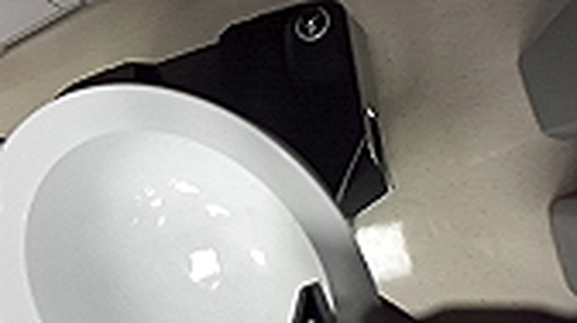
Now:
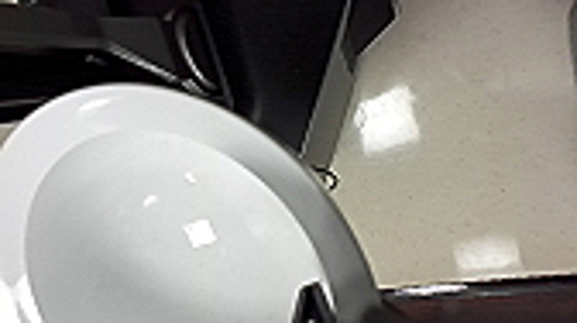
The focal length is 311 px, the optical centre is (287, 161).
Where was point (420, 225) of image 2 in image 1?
out of view
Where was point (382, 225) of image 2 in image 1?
out of view
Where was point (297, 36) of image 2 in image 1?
hidden
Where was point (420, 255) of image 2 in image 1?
out of view
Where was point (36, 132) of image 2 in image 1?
moved
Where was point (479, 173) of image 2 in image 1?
out of view
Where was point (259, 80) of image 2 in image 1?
hidden
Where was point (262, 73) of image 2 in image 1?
hidden
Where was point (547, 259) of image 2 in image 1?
out of view
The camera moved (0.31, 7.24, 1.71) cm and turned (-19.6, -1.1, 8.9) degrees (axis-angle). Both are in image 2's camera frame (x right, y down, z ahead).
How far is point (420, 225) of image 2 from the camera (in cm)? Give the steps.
Match in image 1: out of view, so can't triangulate
Estimated depth ≈ 74.8 cm
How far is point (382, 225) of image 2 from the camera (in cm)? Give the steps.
Match in image 1: out of view, so can't triangulate
Estimated depth ≈ 77.5 cm
